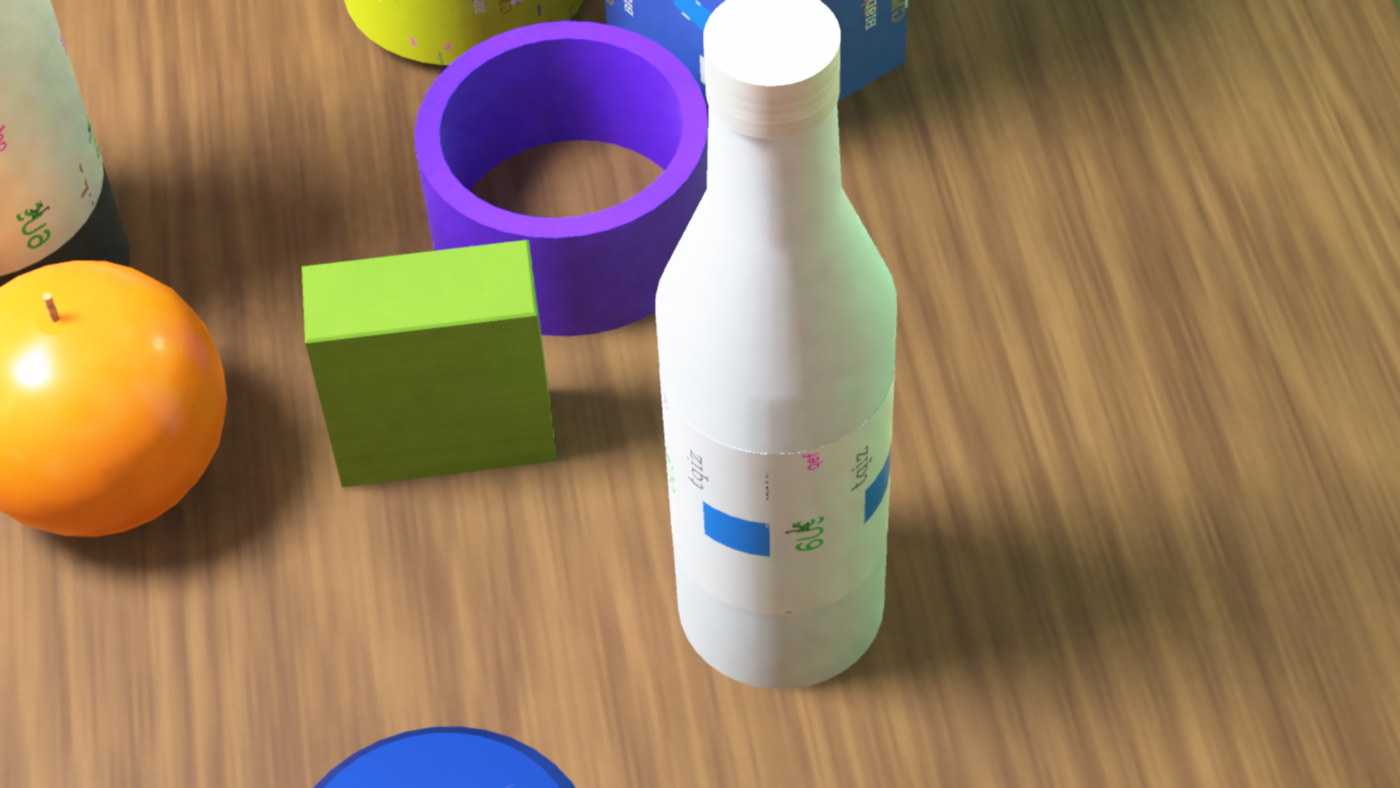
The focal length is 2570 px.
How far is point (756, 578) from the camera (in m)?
0.686
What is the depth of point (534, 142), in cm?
85.7
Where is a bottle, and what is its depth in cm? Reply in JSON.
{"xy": [777, 367], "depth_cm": 61.6}
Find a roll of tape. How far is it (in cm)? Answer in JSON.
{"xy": [561, 104], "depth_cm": 84.6}
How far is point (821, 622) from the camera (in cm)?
70.6
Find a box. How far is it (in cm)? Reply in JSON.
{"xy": [429, 362], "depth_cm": 73.4}
